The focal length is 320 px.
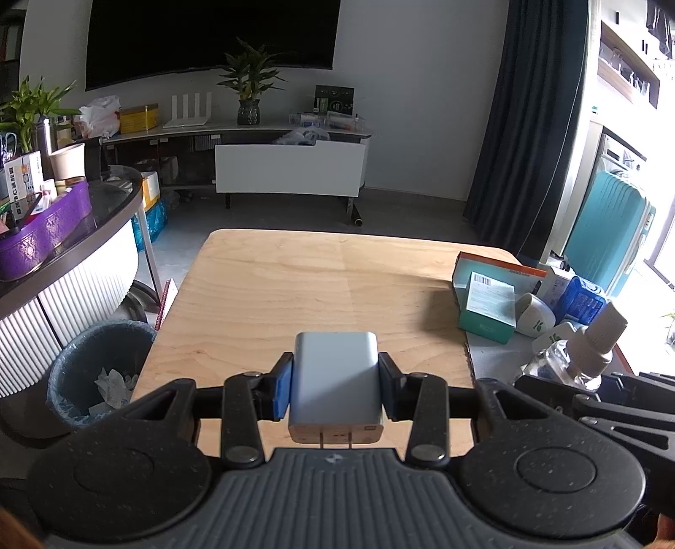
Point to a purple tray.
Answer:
(42,236)

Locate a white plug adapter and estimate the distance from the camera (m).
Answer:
(336,380), 0.127 m

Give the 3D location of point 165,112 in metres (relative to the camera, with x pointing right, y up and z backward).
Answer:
(-0.886, 0.924, -1.272)

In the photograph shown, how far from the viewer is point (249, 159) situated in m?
1.121

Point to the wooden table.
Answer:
[269,296]

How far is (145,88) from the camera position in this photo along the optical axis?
117.3 cm

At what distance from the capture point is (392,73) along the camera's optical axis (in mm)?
1297

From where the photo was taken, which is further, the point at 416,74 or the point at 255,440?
the point at 416,74

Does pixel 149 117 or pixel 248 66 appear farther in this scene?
pixel 149 117

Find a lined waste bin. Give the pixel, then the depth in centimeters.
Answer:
(96, 371), 44.5 centimeters

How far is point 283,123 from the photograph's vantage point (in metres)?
1.280

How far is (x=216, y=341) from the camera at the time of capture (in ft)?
1.045

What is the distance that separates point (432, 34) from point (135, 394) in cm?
179.8

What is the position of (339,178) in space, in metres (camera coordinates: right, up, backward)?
(0.013, 0.452, -1.218)

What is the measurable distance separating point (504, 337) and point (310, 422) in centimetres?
31.3

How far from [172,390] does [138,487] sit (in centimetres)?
4.6

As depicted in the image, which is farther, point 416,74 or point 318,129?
point 416,74

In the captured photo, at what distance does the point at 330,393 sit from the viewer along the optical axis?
0.124 metres

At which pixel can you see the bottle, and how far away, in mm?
[578,359], 122 mm

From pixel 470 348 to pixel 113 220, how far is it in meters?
0.564

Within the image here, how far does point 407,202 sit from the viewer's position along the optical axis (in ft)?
5.753

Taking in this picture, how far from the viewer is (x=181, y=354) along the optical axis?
29.6 cm
